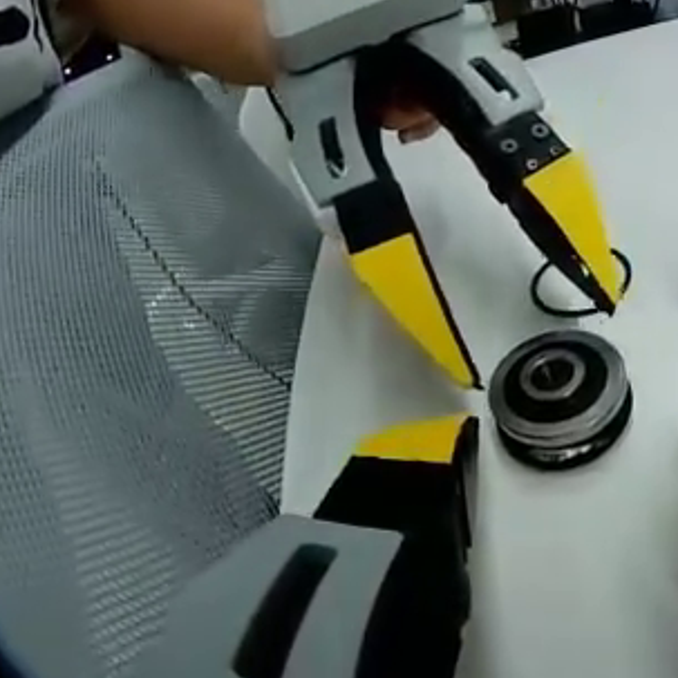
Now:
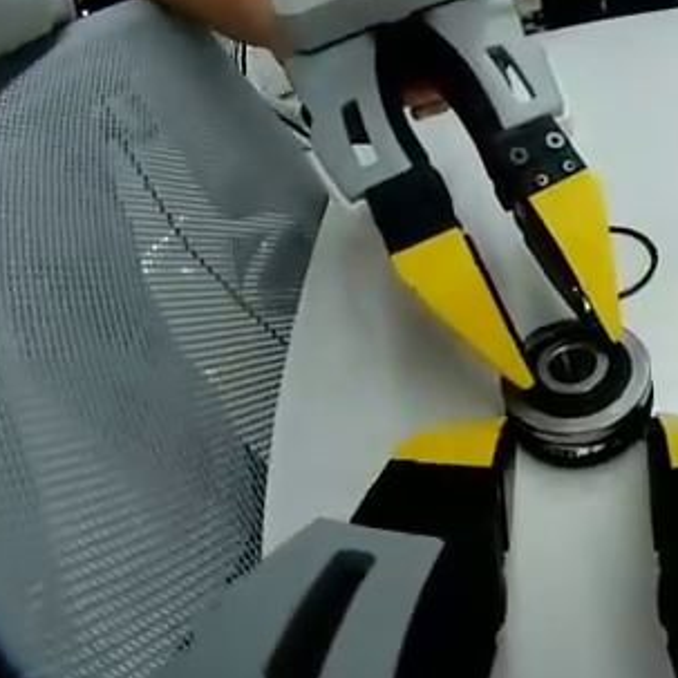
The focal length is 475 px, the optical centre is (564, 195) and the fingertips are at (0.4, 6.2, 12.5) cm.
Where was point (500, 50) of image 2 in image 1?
[481, 61]
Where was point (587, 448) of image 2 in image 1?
[572, 451]
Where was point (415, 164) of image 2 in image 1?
[379, 176]
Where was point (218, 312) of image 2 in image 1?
[224, 363]
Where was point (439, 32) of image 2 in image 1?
[423, 50]
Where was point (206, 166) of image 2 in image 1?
[200, 218]
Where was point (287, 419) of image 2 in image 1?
[294, 458]
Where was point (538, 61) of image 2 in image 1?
[517, 68]
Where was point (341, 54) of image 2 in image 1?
[328, 75]
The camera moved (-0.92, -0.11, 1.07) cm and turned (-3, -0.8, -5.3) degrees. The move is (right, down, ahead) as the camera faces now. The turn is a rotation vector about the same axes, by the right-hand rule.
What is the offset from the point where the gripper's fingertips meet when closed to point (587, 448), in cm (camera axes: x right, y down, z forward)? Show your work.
Match in image 1: (572, 451)
Lens distortion: too large to triangulate
Depth ≈ 11.1 cm
Right of the camera ≈ 0.6 cm
Down from the camera ≈ 6.6 cm
From the fingertips = (right, down, depth) − fingertips = (0.6, 6.6, 11.1) − (0.4, 6.2, 12.5) = (0.2, 0.4, -1.4) cm
If I closed now, would that point be between the fingertips? yes
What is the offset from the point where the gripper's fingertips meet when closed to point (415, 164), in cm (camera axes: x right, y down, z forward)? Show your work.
Match in image 1: (379, 176)
Lens distortion: too large to triangulate
Depth ≈ 13.2 cm
Right of the camera ≈ -4.3 cm
Down from the camera ≈ -0.9 cm
From the fingertips = (right, down, depth) − fingertips = (-4.3, -0.9, 13.2) − (0.4, 6.2, 12.5) = (-4.7, -7.1, 0.7) cm
If I closed now, would that point be between the fingertips? no
